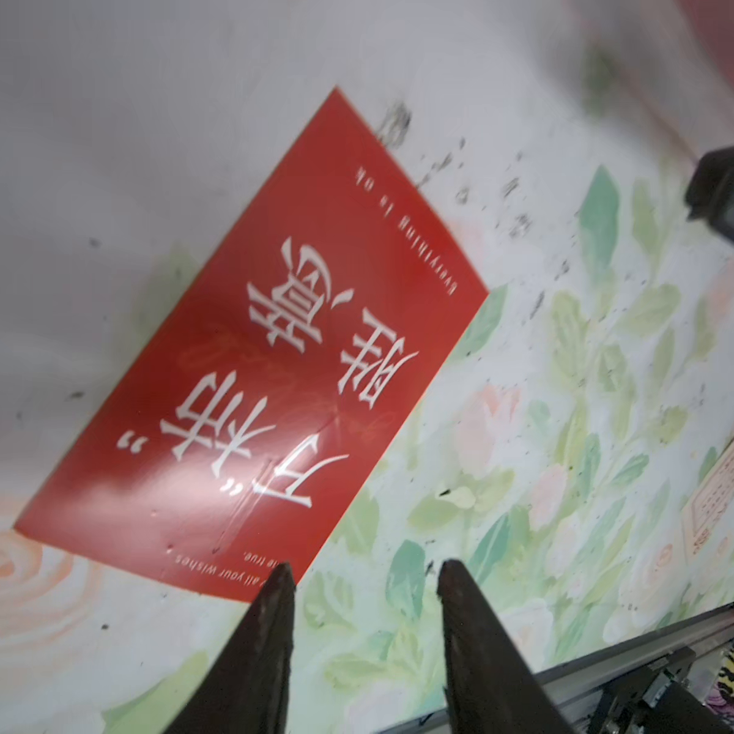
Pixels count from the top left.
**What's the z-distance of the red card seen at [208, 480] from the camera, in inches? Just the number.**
5.1

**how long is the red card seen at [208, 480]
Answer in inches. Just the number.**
5.7

